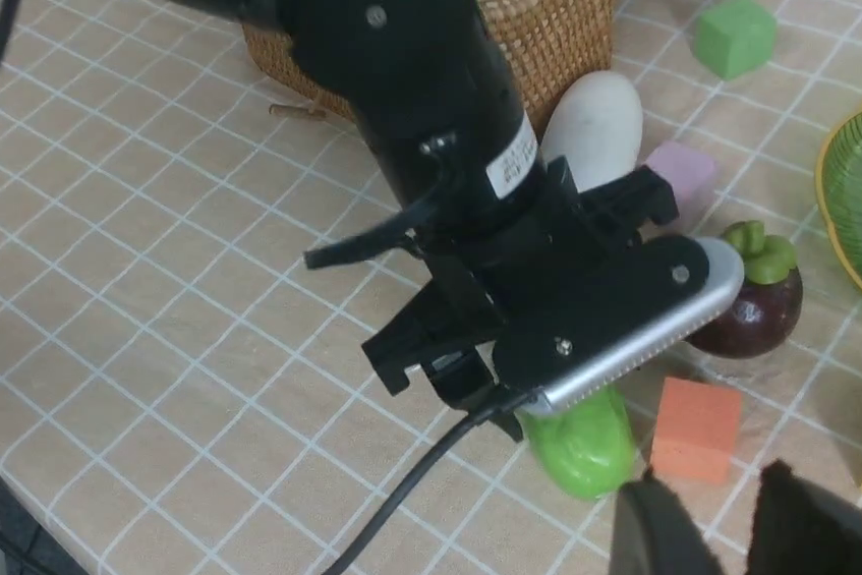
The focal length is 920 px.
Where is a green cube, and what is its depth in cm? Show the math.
Position in the image: (735, 34)
Opposite edges: (719, 2), (749, 72)
Span in the image = sqrt((749 - 719)^2 + (72 - 2)^2) = 76 px
Actual span: about 5.0 cm
Depth = focal length * actual span / span in the image = 920 * 5.0 / 76 = 60.5 cm
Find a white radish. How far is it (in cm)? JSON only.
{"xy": [595, 126], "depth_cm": 54.4}
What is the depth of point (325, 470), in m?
0.505
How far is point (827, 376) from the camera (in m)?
0.481
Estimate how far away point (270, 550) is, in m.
0.484
